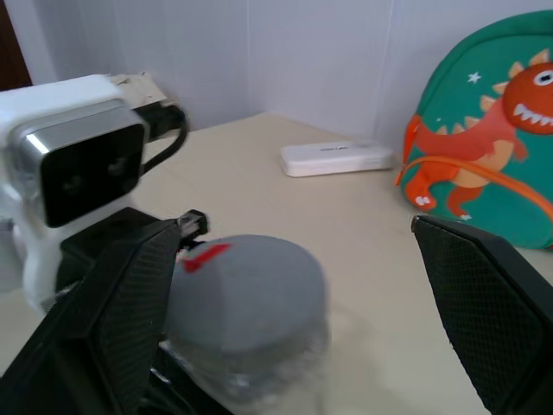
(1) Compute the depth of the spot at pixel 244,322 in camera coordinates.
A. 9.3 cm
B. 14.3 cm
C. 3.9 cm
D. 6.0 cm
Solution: A
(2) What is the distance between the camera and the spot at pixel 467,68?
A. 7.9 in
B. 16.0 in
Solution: B
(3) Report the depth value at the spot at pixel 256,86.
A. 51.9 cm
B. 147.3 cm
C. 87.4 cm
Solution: C
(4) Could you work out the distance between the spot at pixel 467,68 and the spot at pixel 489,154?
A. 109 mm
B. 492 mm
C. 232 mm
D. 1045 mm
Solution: A
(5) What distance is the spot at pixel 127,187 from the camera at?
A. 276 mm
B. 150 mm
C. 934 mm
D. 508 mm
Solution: B
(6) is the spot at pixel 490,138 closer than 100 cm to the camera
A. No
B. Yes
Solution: B
